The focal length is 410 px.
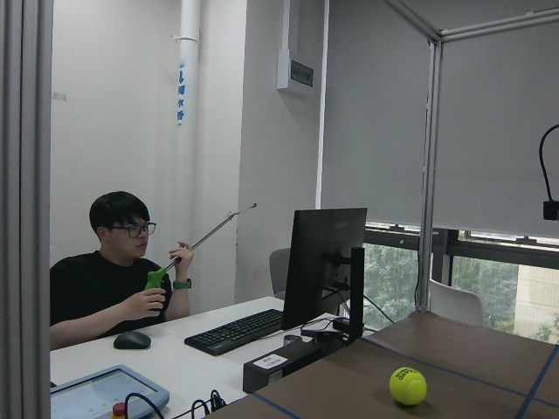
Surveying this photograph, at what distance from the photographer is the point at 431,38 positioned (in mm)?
1321

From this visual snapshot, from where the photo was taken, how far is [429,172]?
1.380 m

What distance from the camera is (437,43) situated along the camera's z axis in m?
1.336
